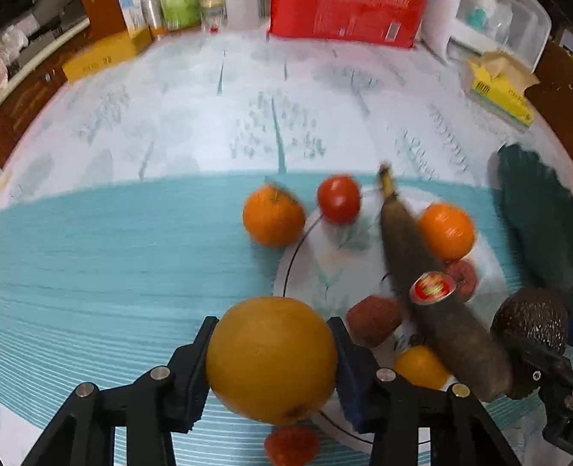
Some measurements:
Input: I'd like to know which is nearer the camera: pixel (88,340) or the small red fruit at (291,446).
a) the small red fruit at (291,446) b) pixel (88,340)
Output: a)
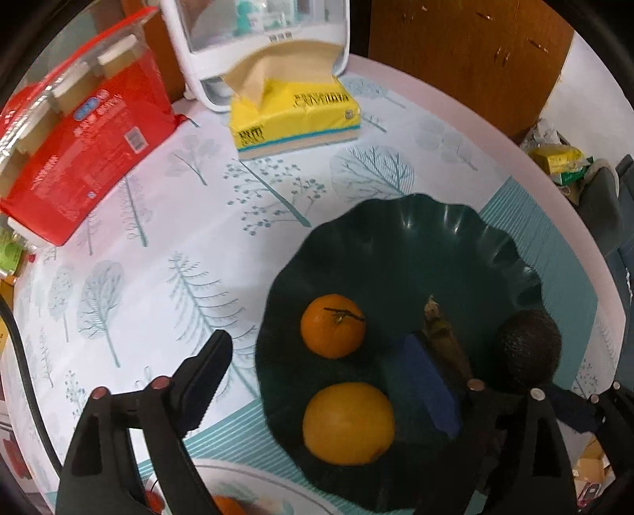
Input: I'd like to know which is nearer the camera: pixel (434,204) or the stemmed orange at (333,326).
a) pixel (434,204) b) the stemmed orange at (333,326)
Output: b)
